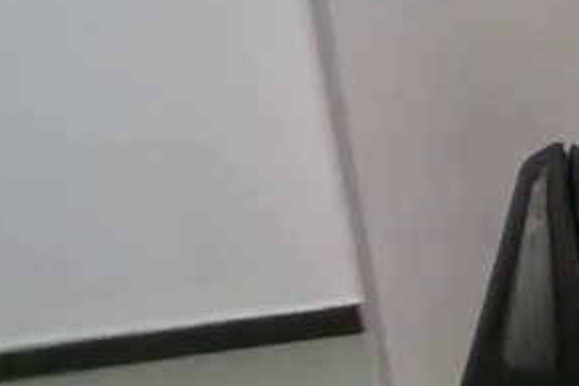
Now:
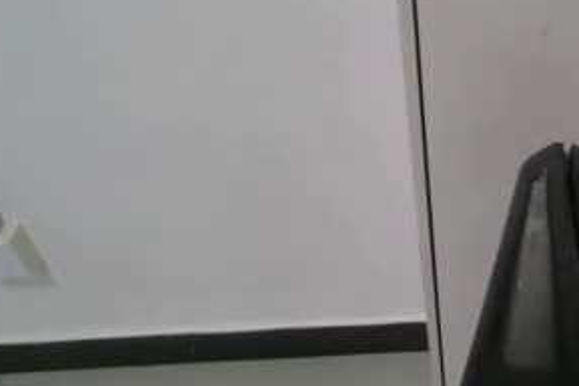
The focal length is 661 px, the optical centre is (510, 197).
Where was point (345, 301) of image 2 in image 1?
[283, 288]
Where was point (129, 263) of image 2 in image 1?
[56, 265]
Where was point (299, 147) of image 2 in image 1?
[223, 135]
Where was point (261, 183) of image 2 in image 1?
[187, 174]
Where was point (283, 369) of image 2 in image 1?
[226, 361]
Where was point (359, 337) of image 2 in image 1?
[301, 323]
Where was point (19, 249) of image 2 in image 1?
out of view
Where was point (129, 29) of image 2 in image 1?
[36, 24]
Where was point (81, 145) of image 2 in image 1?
out of view
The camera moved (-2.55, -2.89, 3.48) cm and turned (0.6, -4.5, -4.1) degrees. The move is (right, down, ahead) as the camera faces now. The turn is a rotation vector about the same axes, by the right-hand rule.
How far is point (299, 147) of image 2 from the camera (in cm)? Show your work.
Same point in image 1: (223, 135)
Lens distortion: small
With the camera's turn undone = (223, 135) rotated by (-0.6, 4.5, 4.1) degrees = (288, 126)
Disparity in y = 126 - 147 = -21 px
Pixels from centre = 126 - 197 = -71 px
Depth = (focal length * move down - pixels from centre * move ahead) / disparity = (661 * (-2.89) - (-71) * 3.48) / (-21) = (-1910.29 - (-247.08)) / (-21) = -1663.21 / (-21) = 79.2 cm
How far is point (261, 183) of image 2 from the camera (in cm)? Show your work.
Same point in image 1: (187, 174)
Lens distortion: small
With the camera's turn undone = (187, 174) rotated by (-0.6, 4.5, 4.1) degrees = (251, 161)
Disparity in y = 161 - 183 = -22 px
Pixels from centre = 161 - 197 = -36 px
Depth = (focal length * move down - pixels from centre * move ahead) / disparity = (661 * (-2.89) - (-36) * 3.48) / (-22) = (-1910.29 - (-125.28)) / (-22) = -1785.01 / (-22) = 81.1 cm
